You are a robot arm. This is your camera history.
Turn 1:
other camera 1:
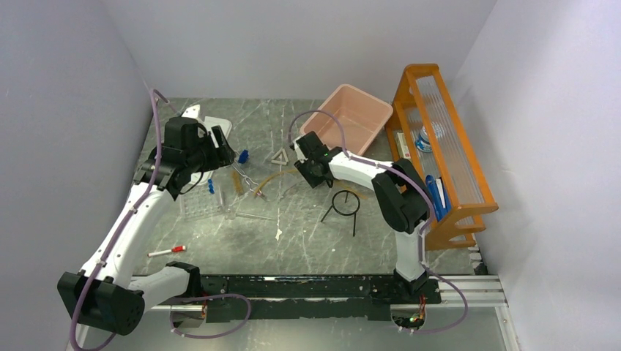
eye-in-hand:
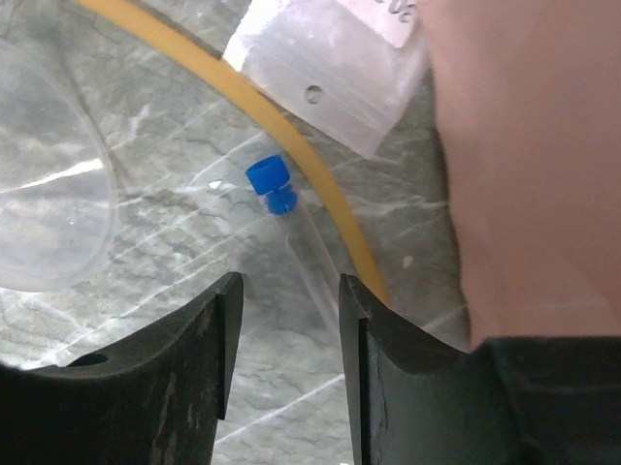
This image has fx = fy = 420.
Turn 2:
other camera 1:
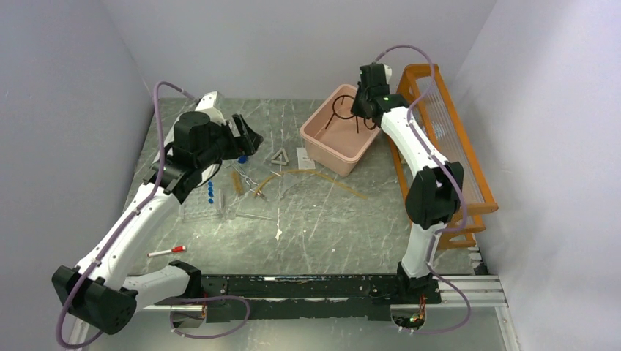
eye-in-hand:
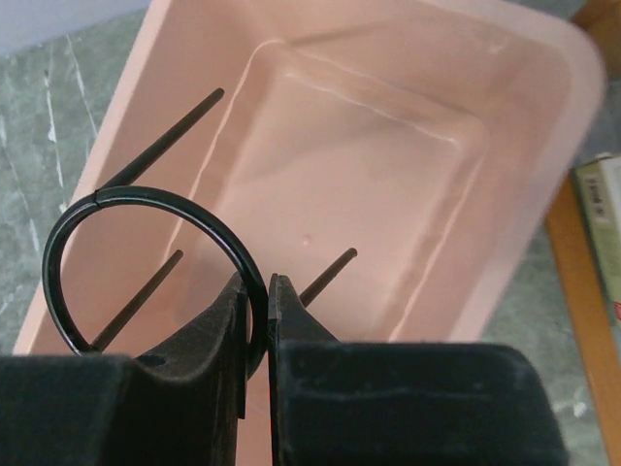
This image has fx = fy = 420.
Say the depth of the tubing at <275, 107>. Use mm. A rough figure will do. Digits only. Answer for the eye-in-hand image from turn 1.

135

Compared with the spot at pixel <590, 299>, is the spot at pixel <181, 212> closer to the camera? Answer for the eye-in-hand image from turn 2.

Yes.

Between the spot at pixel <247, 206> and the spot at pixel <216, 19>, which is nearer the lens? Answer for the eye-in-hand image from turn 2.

spot at pixel <216, 19>

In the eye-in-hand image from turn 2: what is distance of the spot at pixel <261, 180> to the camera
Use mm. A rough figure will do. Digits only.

350

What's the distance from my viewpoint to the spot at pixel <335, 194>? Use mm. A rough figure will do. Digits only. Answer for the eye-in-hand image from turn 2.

341

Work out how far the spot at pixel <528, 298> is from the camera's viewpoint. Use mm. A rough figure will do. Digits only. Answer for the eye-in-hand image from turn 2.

323

